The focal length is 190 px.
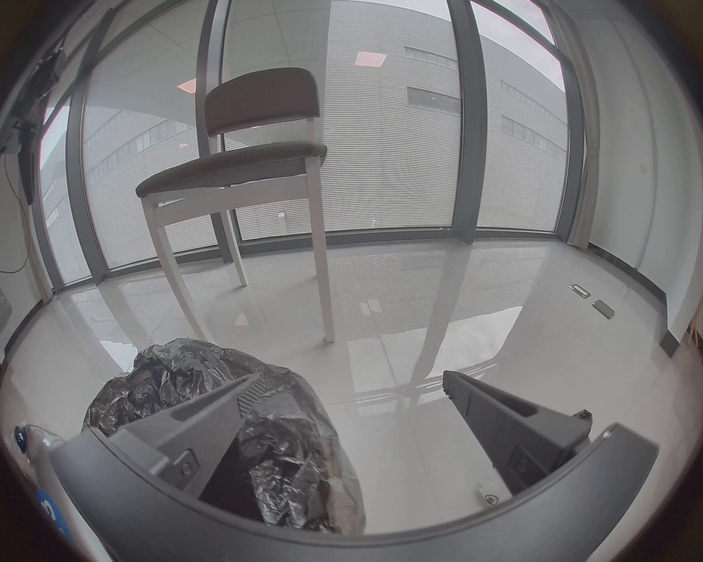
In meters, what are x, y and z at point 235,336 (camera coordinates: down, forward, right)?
(0.162, 0.494, -0.340)

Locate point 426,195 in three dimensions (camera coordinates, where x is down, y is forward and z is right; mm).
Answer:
(-548, 1102, 476)

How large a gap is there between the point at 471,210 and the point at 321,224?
1.103 meters

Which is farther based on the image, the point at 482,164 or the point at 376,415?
the point at 482,164

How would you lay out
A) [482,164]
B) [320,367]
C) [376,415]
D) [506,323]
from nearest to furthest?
1. [376,415]
2. [320,367]
3. [506,323]
4. [482,164]

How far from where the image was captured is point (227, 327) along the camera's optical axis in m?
0.525

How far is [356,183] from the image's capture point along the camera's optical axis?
3.344 ft

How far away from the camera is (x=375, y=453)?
0.252 metres

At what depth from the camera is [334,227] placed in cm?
112.8

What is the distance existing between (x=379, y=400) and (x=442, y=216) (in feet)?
4.002

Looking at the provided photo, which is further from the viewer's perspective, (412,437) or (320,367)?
(320,367)

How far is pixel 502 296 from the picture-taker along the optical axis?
619mm

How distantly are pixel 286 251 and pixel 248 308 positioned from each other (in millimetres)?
531

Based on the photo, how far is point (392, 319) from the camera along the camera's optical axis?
55.4 cm

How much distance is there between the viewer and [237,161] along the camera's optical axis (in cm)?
24.0

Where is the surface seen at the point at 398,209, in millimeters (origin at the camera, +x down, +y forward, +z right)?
(-447, 1131, 296)

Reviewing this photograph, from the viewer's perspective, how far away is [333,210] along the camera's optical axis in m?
1.076

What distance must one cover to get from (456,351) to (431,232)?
908 millimetres

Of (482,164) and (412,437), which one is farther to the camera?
(482,164)

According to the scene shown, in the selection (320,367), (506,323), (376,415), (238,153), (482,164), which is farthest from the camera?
(482,164)

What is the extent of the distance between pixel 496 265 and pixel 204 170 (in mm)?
1180

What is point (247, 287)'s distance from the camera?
73.5cm

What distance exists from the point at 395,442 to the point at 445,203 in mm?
1309
